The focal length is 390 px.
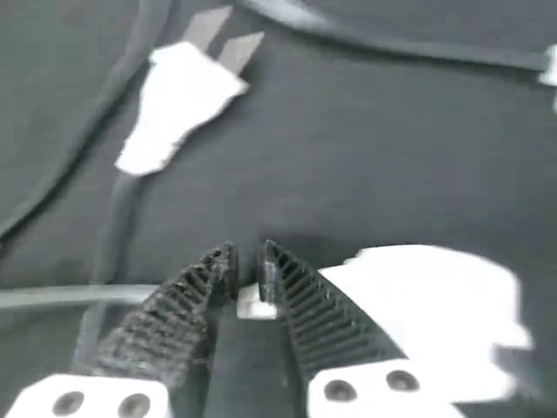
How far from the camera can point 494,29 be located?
0.124 meters

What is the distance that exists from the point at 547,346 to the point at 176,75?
14.6cm

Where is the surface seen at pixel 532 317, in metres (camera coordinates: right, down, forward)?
(0.079, 0.035, 0.120)

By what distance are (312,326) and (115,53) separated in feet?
0.364

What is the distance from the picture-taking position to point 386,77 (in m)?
0.127

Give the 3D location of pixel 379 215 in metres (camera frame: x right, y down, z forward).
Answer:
(0.034, 0.004, 0.126)

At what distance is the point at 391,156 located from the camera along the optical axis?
0.126 m

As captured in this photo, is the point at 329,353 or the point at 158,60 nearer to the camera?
the point at 329,353

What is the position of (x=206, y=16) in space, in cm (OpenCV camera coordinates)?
(-2.2, -6.3, 13.4)

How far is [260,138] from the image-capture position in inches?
5.15

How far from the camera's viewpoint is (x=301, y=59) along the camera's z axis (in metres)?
0.130

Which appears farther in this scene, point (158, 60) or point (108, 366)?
point (158, 60)

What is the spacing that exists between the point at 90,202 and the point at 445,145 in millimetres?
119

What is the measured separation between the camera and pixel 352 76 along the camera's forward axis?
12.8cm

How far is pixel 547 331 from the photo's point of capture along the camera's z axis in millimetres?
120

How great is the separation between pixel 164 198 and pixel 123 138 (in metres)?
0.025

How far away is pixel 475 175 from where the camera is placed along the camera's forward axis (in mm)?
124

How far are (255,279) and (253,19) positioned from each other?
0.085 metres

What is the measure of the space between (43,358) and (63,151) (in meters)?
0.072

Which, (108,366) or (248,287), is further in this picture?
(248,287)

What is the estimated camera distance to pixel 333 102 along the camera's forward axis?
0.129 meters
